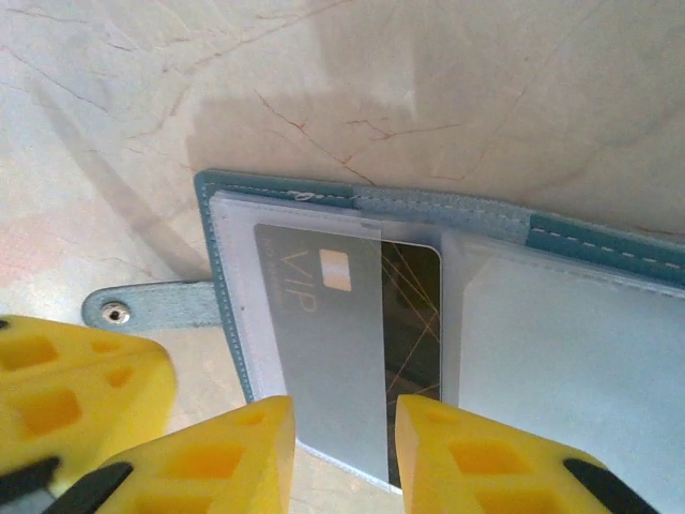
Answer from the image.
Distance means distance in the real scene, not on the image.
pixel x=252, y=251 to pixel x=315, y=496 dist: 13 cm
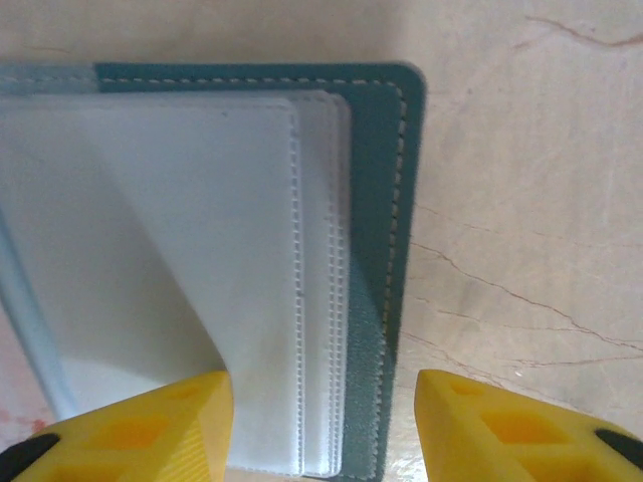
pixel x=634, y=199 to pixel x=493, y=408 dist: 6 cm
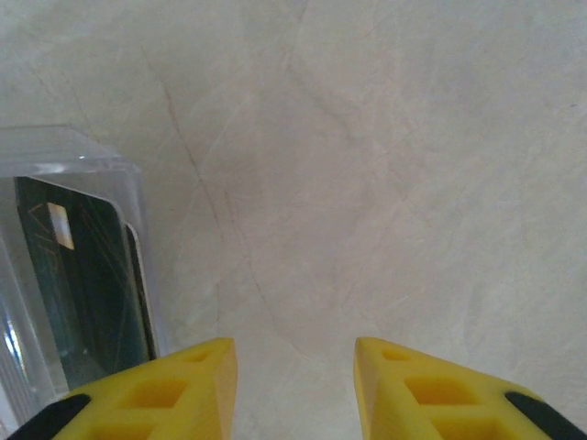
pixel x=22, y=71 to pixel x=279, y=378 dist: 16 cm
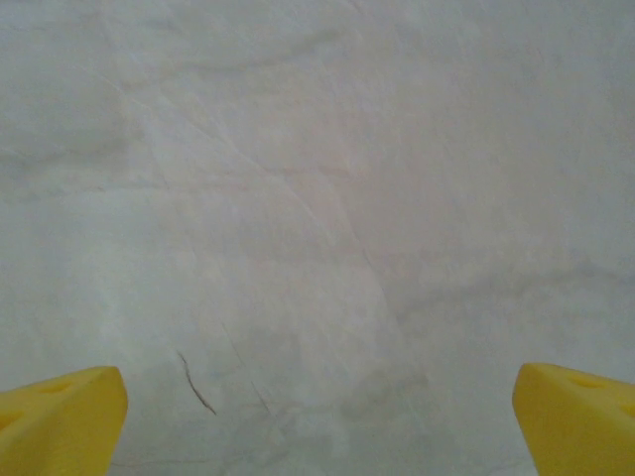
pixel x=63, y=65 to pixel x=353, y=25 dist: 12 cm
